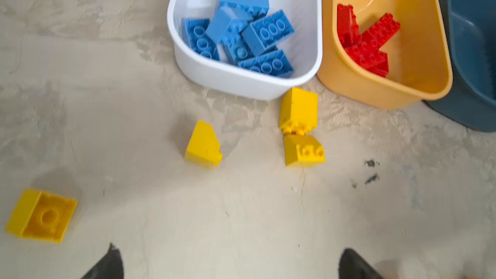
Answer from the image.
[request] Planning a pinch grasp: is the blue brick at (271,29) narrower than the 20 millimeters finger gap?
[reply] no
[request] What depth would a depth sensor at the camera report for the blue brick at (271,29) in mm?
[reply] The camera is 305 millimeters from the blue brick at (271,29).
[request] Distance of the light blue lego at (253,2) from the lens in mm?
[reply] That's 313 millimeters.
